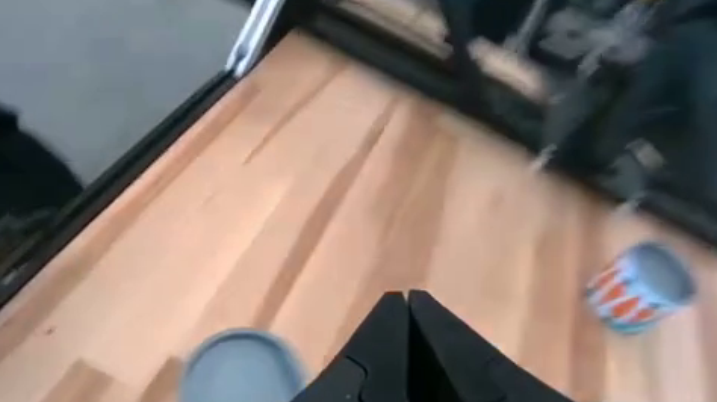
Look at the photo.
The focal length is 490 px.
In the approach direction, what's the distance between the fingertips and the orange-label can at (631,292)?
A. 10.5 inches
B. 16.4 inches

A.

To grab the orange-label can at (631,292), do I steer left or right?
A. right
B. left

A.

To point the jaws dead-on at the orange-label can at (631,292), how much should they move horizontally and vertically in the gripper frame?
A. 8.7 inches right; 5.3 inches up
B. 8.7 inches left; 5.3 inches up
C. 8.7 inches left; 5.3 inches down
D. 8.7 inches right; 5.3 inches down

D.

